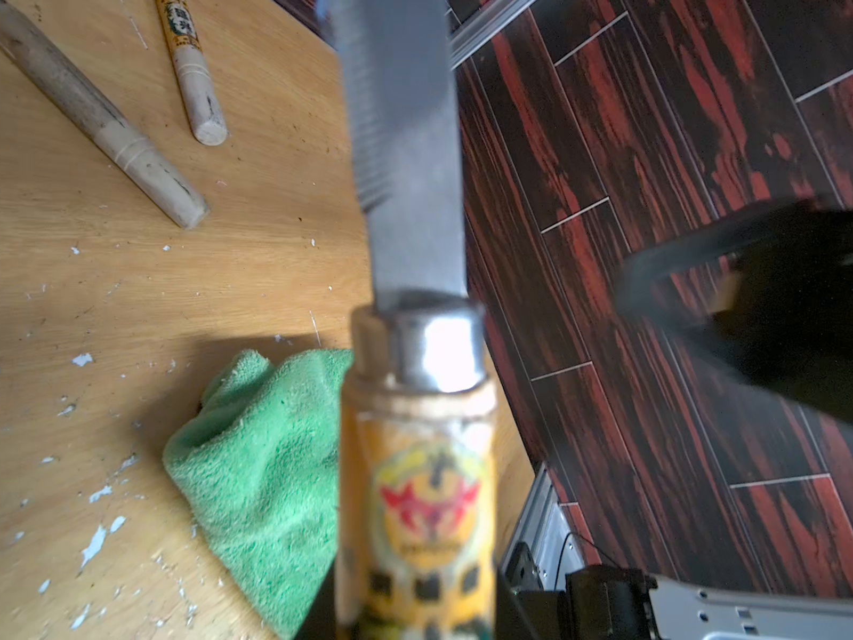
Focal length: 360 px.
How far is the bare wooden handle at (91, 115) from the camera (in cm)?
20.2
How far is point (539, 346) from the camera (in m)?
0.640
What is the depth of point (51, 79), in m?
0.199
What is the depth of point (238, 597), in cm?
20.2
